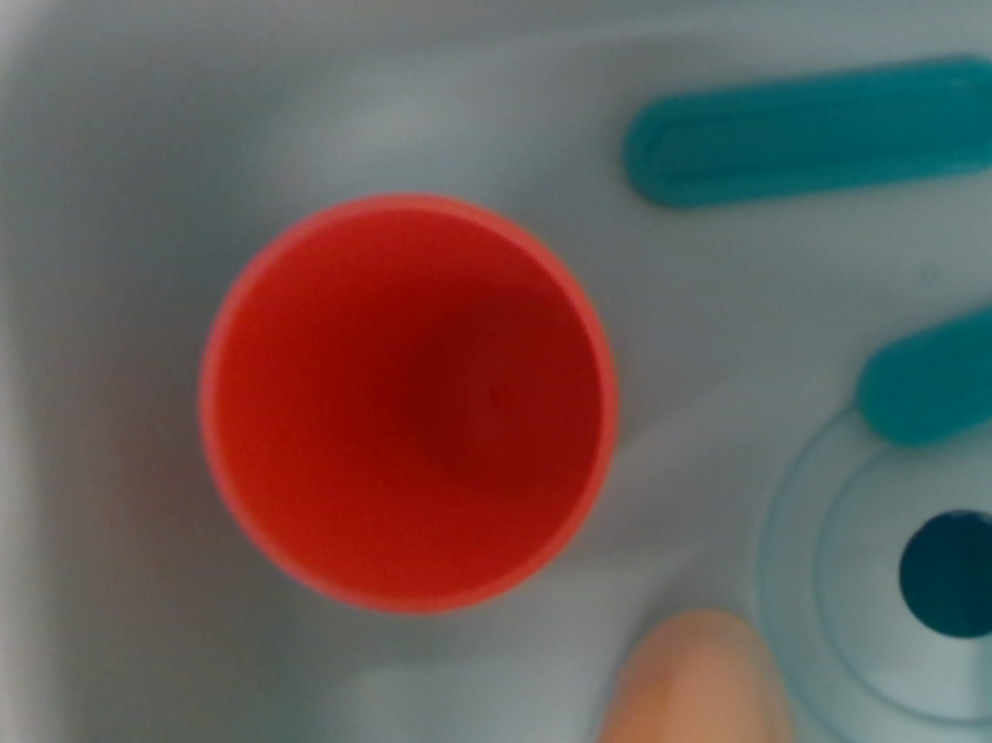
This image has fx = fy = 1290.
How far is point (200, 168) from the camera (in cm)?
15.8
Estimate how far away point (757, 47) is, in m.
0.175
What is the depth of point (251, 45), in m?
0.151
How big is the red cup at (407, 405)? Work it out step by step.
True size ≈ 4.1 cm
Edges: (407, 196), (407, 610)
Size in the image = 610 - 196 = 414 px
